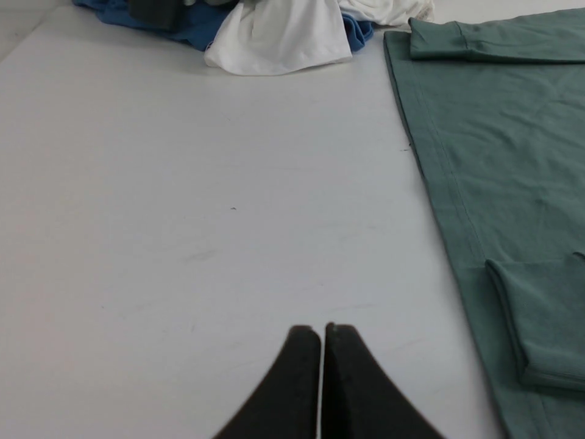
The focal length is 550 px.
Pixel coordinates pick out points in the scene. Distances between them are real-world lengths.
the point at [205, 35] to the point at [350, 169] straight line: 27.1 cm.
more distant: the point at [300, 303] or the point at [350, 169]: The point at [350, 169].
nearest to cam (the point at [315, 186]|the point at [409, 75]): The point at [315, 186].
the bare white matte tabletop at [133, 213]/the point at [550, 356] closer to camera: The point at [550, 356].
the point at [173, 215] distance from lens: 36.9 cm.
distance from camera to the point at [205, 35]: 58.3 cm.
